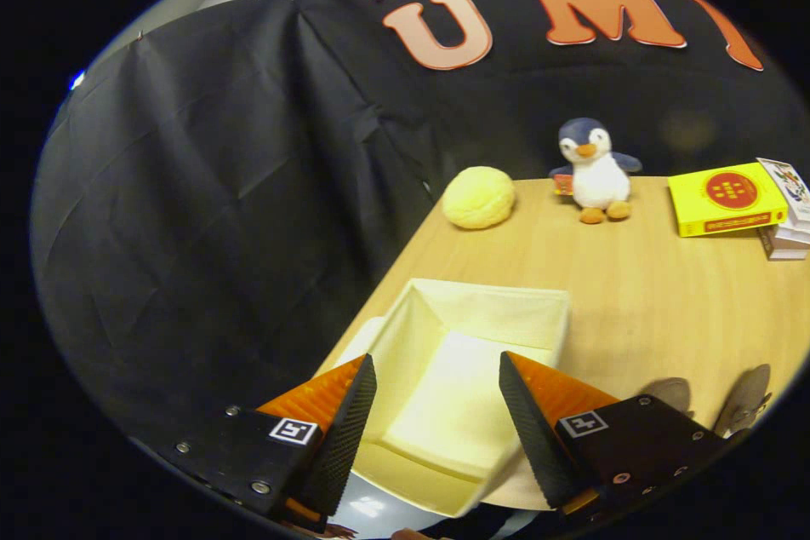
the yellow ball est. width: 16 centimetres
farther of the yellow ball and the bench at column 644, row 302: the yellow ball
